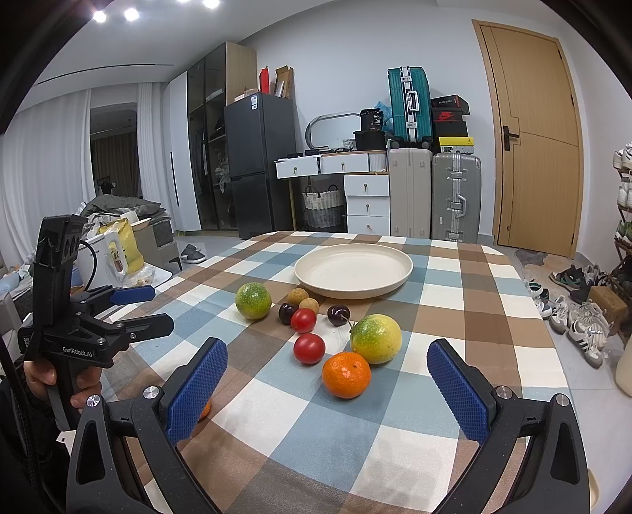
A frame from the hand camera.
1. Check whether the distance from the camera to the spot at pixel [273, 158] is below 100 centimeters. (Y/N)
N.
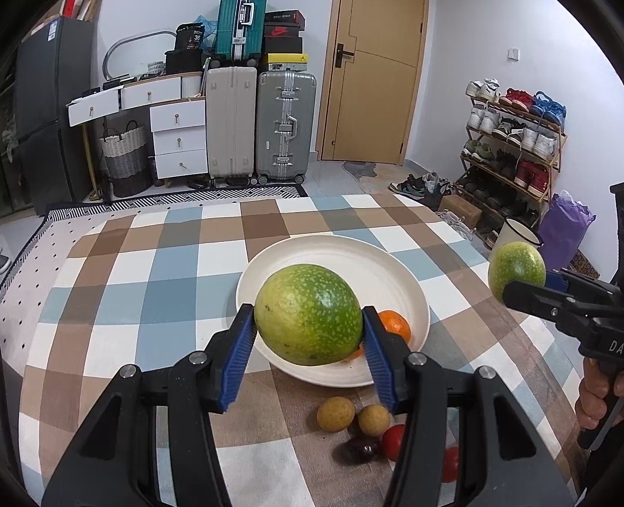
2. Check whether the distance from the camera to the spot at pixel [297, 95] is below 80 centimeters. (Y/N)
N.
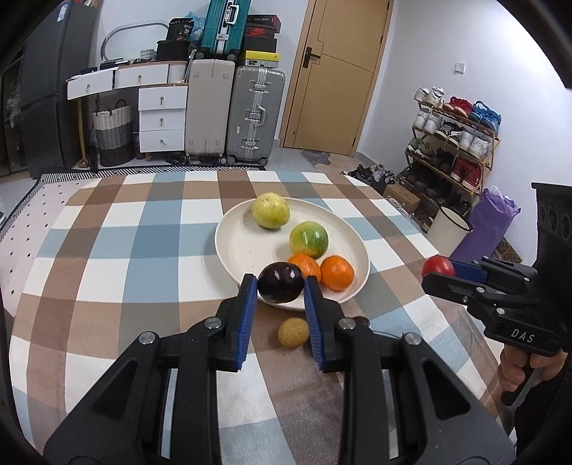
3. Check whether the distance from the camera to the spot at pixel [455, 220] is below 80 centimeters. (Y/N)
N.
